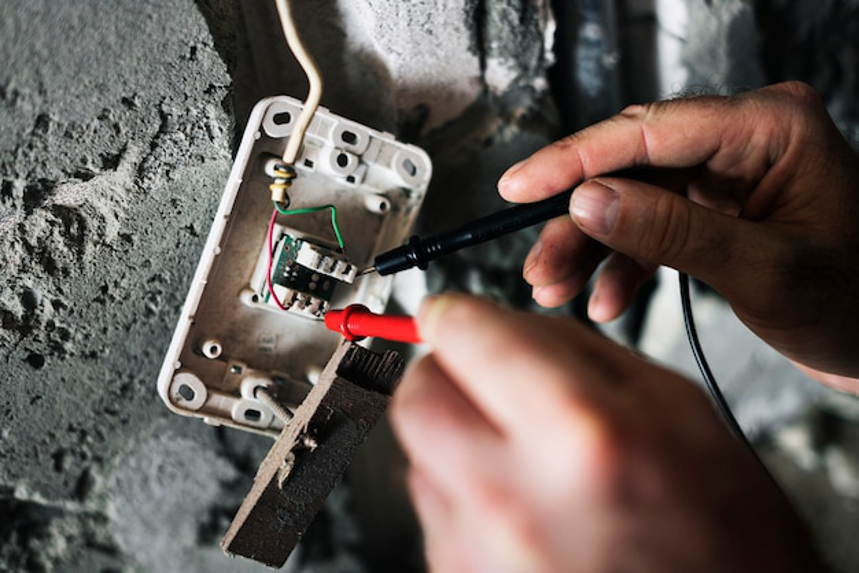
[request] Estimate the true distance between the black probe wire near (705, 365) and the wooden plank near (312, 453).
Options: 0.147 m | 0.216 m | 0.100 m
[reply] 0.147 m
[request] Tell me how far into the scene the green wire near (314, 210) sits, measured from the camera.
Options: 0.305 m | 0.140 m
[reply] 0.305 m
[request] The black probe wire near (705, 365) is how far from the camera?
Options: 0.311 m | 0.519 m
[reply] 0.311 m
[request] Is the plastic socket housing more distant from the camera than 0.2 m?
Options: Yes | No
[reply] Yes
[request] If I'm looking through this camera, how far away is the black test probe near (468, 233)?
Options: 0.296 m | 0.126 m | 0.193 m | 0.083 m
[reply] 0.296 m
